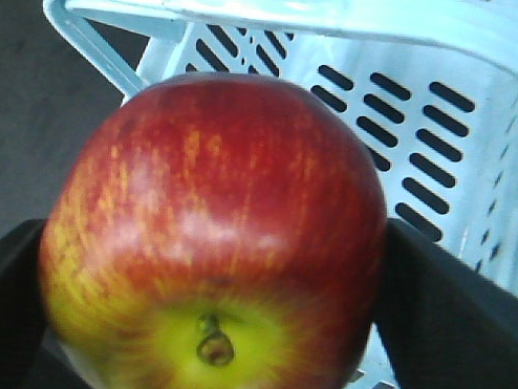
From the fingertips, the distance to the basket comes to 0.08 meters.
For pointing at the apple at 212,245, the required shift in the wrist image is up.
